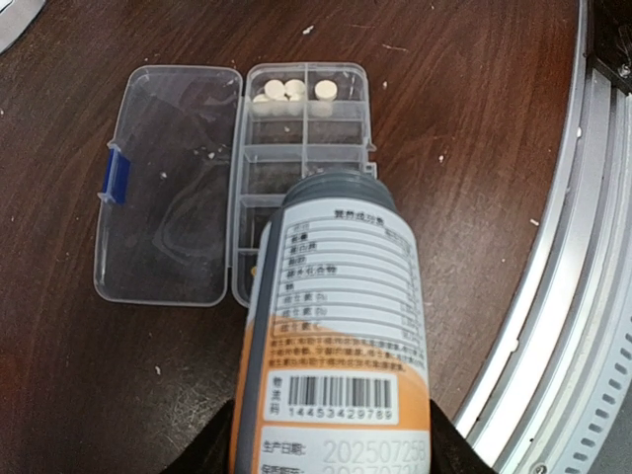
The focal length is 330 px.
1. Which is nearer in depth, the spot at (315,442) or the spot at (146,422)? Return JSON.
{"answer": "spot at (315,442)"}
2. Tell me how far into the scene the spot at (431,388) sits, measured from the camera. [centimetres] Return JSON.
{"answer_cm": 15.8}
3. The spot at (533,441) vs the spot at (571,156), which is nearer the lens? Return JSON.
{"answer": "spot at (533,441)"}
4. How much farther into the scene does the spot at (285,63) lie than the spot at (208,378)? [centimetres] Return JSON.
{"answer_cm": 2.4}
